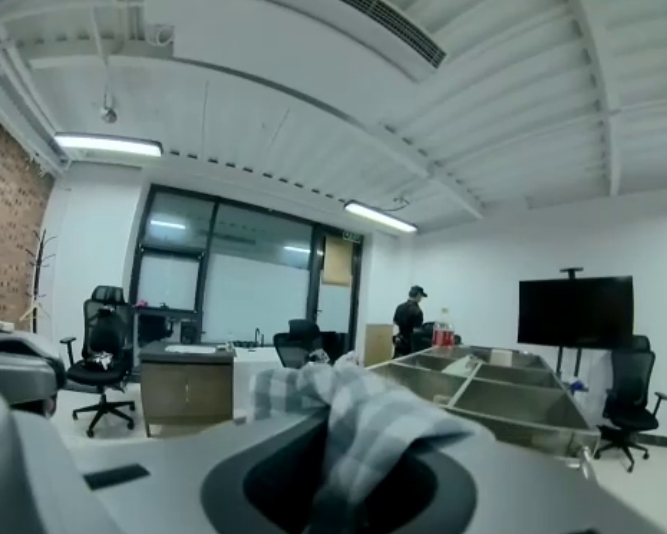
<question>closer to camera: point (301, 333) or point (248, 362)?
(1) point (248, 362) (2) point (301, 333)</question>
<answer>2</answer>
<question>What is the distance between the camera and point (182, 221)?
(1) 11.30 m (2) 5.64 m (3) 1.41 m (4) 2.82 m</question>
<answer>4</answer>
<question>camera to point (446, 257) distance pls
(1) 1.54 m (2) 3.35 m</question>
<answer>2</answer>
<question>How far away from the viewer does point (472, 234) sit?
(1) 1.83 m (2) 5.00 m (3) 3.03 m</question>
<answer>3</answer>
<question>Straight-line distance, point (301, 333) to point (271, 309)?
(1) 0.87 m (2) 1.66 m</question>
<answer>2</answer>
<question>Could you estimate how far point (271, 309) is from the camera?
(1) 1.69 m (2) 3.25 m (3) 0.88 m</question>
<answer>2</answer>
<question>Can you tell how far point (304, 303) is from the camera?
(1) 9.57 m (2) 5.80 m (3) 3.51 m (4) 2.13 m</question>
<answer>3</answer>
